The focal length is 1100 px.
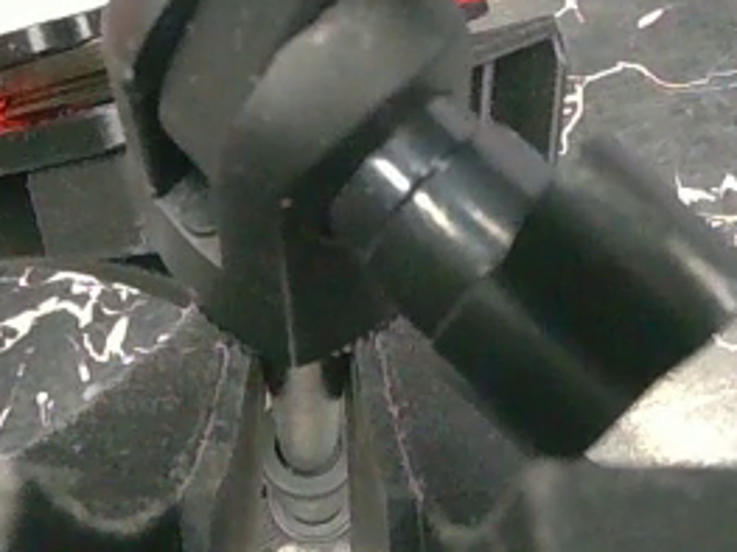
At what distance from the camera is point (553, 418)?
0.077m

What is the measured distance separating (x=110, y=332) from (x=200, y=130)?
1.043 ft

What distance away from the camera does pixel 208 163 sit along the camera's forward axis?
0.282 feet

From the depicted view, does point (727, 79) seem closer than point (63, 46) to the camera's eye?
No

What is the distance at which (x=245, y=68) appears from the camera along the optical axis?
3.15 inches

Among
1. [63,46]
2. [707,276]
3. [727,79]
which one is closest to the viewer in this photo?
[707,276]

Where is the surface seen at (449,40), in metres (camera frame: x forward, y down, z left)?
(0.078, -0.017, -0.006)

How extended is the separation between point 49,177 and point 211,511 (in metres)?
0.069

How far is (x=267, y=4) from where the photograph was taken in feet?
0.254

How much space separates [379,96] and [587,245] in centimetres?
1.7

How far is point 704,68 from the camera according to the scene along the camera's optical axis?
0.382m

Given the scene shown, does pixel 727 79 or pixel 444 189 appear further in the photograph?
pixel 727 79

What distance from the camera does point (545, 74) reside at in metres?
0.198

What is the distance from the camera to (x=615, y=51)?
388 millimetres

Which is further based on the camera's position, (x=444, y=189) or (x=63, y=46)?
(x=63, y=46)

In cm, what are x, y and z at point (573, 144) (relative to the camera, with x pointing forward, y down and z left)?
(38.2, -4.6, -7.1)

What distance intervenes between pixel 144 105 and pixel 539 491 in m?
0.058

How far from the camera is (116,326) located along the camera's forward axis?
1.286ft

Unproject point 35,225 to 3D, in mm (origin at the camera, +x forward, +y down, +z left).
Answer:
(157, -7, 48)

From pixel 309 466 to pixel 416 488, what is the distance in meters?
0.064

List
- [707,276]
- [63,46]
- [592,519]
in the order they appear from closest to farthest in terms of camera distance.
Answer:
[592,519] < [707,276] < [63,46]

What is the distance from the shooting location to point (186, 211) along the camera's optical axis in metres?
0.096

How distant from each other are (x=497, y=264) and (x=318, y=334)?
0.082 feet
